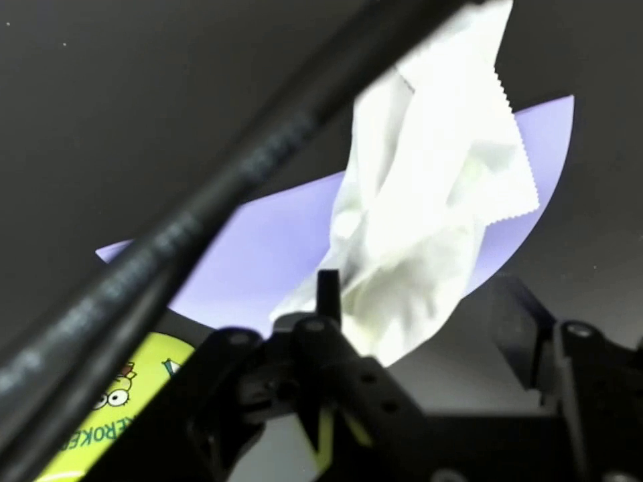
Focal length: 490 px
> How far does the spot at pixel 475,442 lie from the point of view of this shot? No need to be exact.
87 mm
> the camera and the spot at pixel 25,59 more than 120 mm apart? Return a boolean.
True
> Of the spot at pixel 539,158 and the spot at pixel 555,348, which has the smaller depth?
The spot at pixel 555,348
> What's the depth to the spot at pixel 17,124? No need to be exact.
235 mm
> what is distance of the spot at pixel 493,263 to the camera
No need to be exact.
280 mm
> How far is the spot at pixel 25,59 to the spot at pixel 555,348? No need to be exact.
235 mm
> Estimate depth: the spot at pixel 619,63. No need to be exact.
215 mm
